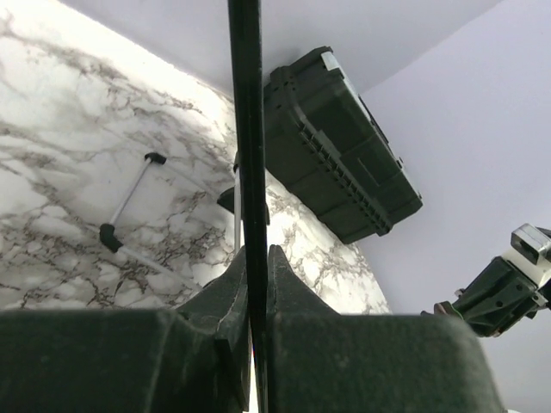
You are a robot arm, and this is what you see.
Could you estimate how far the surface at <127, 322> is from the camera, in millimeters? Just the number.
35
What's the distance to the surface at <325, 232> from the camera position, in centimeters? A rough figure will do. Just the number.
76
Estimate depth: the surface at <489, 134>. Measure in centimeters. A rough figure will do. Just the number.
84
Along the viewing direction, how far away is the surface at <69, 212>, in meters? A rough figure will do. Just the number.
0.27
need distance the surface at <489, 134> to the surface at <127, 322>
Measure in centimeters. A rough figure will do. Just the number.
99
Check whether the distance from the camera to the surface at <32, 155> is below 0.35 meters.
Yes.
